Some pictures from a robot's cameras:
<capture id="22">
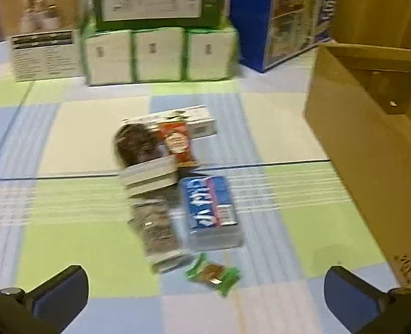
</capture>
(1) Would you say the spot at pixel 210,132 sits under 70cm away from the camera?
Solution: Yes.
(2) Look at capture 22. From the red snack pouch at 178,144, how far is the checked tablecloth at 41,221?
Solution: Estimated: 19.3cm.
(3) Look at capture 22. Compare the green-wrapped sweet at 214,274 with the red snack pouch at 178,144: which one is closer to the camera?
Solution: The green-wrapped sweet is closer to the camera.
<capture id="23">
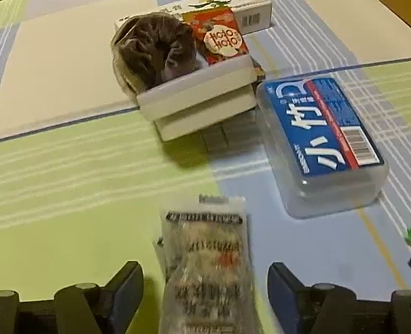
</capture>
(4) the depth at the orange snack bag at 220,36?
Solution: Depth: 26.3cm.
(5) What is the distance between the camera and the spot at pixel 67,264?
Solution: It's about 18.1cm away.
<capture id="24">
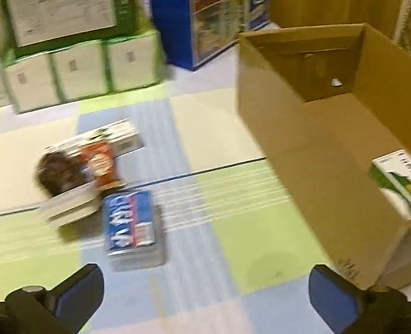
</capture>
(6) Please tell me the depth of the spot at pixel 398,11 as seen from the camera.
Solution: 93.6cm or so.
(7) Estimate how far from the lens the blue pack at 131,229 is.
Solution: Roughly 36.4cm from the viewpoint.
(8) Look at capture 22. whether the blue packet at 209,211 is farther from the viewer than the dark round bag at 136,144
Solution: No.
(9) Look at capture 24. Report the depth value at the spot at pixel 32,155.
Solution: About 49.1cm.
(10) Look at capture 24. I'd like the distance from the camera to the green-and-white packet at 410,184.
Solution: About 39.7cm.
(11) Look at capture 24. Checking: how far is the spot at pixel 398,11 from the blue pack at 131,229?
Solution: Best guess: 100.6cm.
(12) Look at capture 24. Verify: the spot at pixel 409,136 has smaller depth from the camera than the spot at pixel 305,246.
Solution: No.
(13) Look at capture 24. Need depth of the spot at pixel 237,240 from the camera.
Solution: Estimated at 39.0cm.
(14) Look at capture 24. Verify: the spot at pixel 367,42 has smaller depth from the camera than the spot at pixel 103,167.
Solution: No.
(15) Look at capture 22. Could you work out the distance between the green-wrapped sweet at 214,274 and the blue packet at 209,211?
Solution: About 6.7cm apart.
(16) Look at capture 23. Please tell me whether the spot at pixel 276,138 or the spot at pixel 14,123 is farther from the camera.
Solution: The spot at pixel 14,123 is the farther one.
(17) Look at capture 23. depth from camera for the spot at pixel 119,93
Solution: Approximately 26.0cm.
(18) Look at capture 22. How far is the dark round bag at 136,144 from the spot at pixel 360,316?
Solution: Around 37.1cm.
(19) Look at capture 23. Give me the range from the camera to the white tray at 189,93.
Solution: That's 18.7cm.
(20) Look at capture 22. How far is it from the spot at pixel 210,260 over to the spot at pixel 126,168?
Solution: About 13.4cm, straight-line.
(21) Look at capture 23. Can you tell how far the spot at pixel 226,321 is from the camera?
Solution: Maybe 13.4cm.
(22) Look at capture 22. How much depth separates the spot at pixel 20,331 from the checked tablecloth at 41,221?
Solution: 32.2cm farther.
